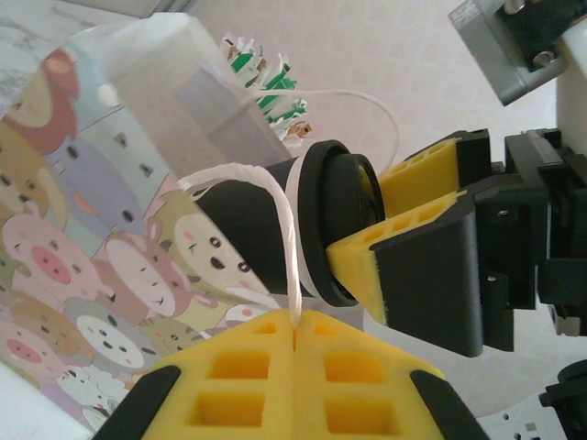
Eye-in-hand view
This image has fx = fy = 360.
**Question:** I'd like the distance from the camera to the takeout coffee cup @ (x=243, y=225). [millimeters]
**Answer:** 184 mm from the camera.

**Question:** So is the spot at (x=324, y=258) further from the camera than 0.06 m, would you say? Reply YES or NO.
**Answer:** YES

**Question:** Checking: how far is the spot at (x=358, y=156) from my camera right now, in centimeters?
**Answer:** Approximately 18 cm.

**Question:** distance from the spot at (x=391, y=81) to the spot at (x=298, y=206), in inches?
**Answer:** Best guess: 20 in.

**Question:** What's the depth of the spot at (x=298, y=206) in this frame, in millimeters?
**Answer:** 163 mm.

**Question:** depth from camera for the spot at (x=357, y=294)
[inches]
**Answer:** I'd estimate 6 in.

